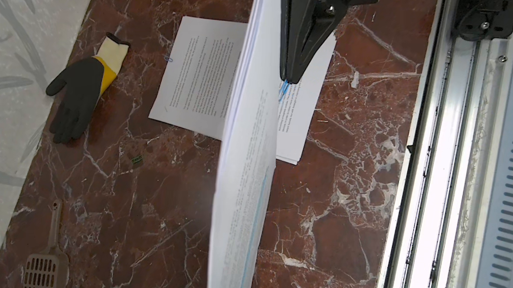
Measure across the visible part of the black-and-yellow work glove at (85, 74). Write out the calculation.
Real size ≈ 23.9 cm
Edge pixels: (52, 132), (109, 33)
Size in the image = √((109 - 52)² + (132 - 33)²) = 114 px
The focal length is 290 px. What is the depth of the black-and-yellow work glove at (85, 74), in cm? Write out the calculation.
Depth = focal length · real size / size in the image = 290 · 23.9 / 114 = 60.8 cm
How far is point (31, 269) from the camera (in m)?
0.569
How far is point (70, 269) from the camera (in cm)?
56.8
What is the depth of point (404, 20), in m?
0.466
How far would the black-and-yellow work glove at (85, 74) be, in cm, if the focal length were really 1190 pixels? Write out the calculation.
Depth = focal length · real size / size in the image = 1190 · 23.9 / 114 = 249.5 cm
